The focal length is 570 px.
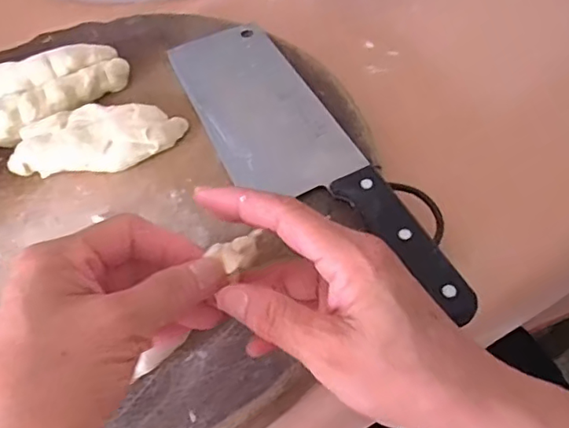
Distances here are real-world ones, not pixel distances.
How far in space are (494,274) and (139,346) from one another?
1.881ft

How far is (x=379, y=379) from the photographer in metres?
0.217

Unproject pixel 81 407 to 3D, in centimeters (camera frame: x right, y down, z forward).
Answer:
(-6.7, 6.4, 18.6)

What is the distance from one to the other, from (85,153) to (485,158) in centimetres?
45.4

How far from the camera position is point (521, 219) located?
0.649m

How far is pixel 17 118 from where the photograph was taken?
15.30 inches

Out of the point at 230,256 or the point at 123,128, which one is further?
the point at 123,128

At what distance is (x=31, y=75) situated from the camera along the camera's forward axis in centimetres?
40.1

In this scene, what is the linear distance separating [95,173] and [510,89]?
1.413ft

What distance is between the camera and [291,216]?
235 mm

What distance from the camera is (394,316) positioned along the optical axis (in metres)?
0.217

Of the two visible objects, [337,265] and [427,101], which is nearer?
[337,265]

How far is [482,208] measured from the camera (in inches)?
26.45

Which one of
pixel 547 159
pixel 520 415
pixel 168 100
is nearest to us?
pixel 520 415

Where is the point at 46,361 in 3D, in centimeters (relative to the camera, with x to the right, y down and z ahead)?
(-7.7, 4.8, 18.4)

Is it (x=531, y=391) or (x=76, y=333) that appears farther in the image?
(x=531, y=391)

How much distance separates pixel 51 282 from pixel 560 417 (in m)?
0.199

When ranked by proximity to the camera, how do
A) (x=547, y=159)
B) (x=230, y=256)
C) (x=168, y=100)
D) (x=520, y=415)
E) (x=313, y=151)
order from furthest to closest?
(x=547, y=159), (x=168, y=100), (x=313, y=151), (x=230, y=256), (x=520, y=415)

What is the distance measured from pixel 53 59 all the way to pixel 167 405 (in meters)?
0.259

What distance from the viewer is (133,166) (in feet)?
1.242

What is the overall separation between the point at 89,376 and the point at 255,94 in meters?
0.265

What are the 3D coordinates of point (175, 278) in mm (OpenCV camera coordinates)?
(-44, 26, 227)

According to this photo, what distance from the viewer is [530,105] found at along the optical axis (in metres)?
0.585
